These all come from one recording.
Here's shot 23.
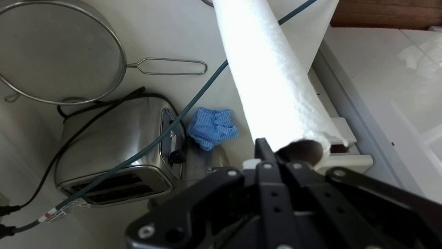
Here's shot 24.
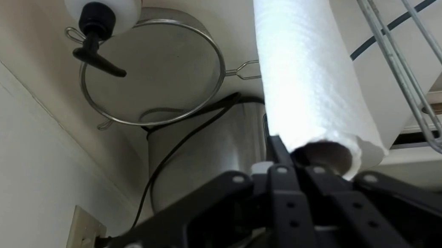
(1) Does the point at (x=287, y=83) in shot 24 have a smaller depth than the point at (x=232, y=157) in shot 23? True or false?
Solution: true
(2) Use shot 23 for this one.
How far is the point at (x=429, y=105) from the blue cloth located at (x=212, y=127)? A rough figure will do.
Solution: 40 in
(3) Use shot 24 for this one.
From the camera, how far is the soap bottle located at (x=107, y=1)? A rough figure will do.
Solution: 10 in
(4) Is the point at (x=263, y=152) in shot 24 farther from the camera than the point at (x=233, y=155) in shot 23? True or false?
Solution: false
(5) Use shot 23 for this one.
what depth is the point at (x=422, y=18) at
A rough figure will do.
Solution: 64 in
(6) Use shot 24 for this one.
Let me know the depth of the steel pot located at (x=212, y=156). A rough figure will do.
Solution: 21 in
